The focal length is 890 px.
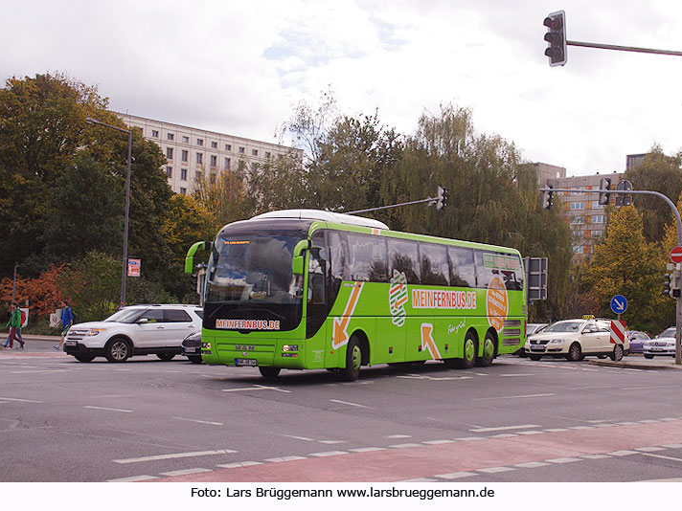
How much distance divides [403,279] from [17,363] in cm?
1074

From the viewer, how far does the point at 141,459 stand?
892 cm

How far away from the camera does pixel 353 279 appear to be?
2012 centimetres

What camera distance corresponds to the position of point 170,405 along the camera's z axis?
46.8 feet

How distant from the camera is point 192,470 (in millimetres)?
8349

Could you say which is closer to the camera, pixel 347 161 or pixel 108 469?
pixel 108 469

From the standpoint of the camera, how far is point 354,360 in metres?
20.2

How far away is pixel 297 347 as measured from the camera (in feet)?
59.8

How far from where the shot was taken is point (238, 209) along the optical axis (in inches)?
1928

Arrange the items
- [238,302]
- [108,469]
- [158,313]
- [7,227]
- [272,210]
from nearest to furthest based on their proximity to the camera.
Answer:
[108,469] < [238,302] < [158,313] < [272,210] < [7,227]

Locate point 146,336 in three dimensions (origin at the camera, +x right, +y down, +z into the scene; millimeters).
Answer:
(-5848, 2428, 26851)

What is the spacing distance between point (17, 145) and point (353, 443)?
172 feet

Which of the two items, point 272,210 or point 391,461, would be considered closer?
point 391,461

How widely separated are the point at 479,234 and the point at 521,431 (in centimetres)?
3521

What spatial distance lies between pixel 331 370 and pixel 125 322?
729cm

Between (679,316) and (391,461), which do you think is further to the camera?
(679,316)

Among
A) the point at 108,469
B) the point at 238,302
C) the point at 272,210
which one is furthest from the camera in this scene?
the point at 272,210

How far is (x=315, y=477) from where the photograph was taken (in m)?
8.05

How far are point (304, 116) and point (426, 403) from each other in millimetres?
37619

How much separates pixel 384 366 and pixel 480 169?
24.9m

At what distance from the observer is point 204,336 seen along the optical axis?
1923cm

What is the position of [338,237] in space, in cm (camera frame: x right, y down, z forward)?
(-5, -39, 1978)

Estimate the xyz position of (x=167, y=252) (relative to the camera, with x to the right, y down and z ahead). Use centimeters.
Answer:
(-1215, -23, 6255)
